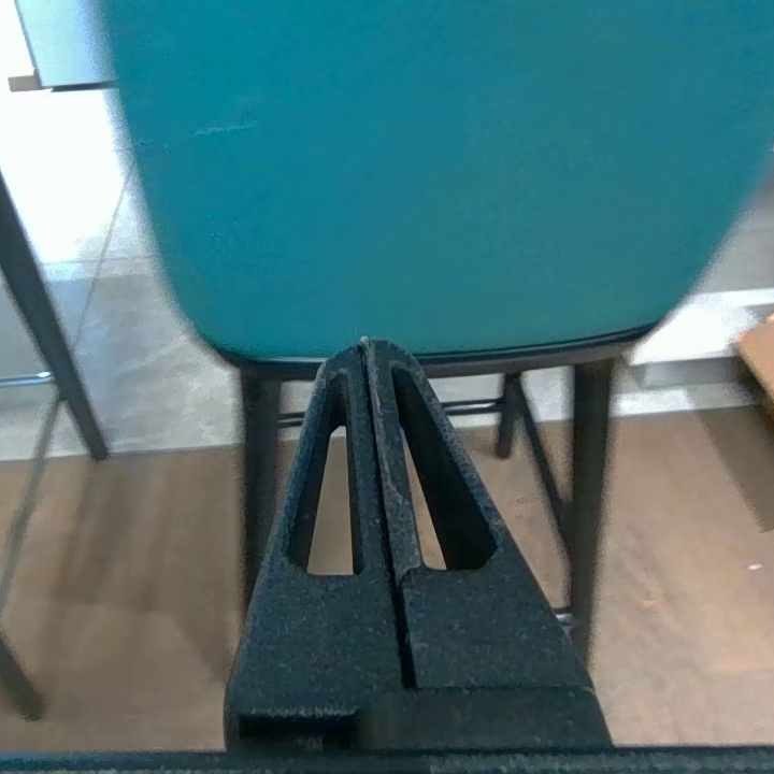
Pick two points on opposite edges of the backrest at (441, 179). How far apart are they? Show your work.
Physical size: about 33.6 cm
Opposite edges: (140, 179), (757, 179)
Size in the image = 757 - 140 = 617 px
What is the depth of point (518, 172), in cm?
34.5
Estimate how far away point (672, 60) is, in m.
0.31
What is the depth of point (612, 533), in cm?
100.3
